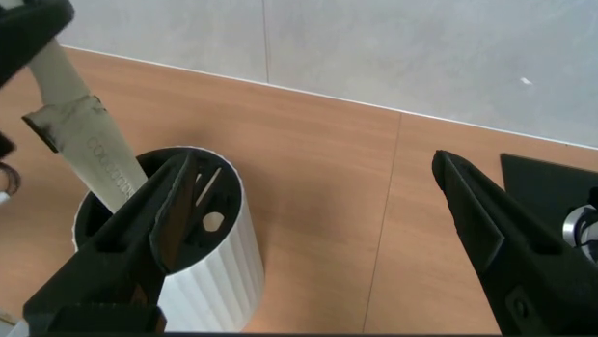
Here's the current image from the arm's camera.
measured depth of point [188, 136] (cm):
63
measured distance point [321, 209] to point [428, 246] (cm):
17
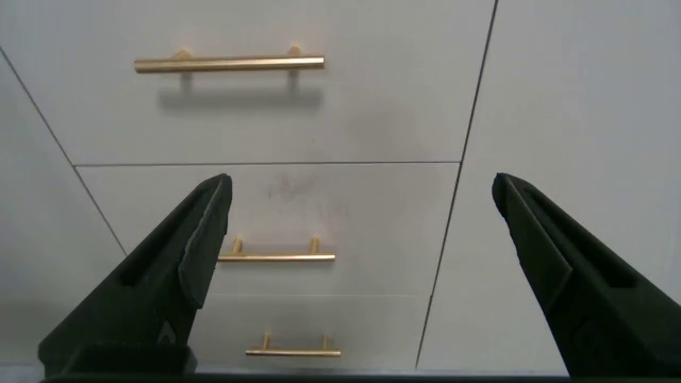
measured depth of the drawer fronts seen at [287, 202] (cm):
39
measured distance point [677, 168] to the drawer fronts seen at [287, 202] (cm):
42
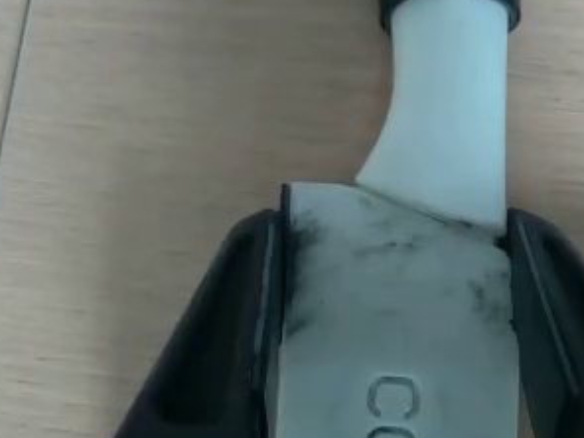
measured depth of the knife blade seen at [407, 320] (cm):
11
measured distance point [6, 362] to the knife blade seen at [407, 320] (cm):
8
